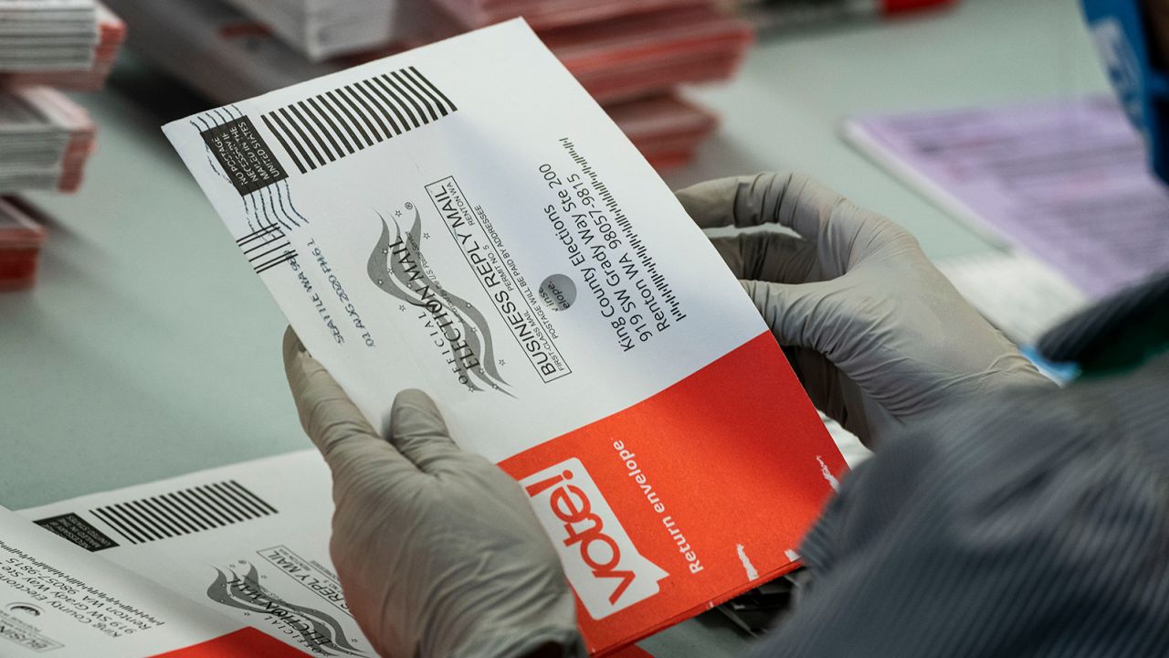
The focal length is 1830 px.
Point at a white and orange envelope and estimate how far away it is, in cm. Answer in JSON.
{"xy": [530, 311], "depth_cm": 65.1}
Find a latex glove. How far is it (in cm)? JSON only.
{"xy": [856, 303], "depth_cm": 68.7}
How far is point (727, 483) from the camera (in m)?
0.64
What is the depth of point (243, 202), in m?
0.63
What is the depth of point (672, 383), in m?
0.65
